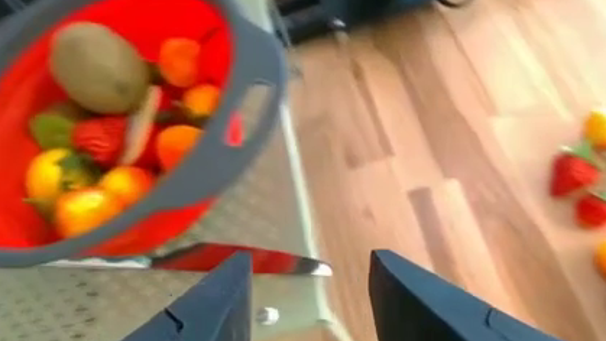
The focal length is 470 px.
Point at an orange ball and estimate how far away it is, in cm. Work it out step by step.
Position in the image: (180, 136)
Opposite edges: (159, 159), (189, 126)
Size in the image = sqrt((189 - 159)**2 + (159 - 126)**2) = 45 px
Real size ~ 2.4 cm
Distance = focal length * real size / size in the image = 470 * 2.4 / 45 = 25.1 cm
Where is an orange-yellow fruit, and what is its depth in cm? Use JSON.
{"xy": [86, 207], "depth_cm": 23.9}
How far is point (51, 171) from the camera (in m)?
0.273
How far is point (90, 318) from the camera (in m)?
0.277
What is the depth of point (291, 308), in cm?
24.2
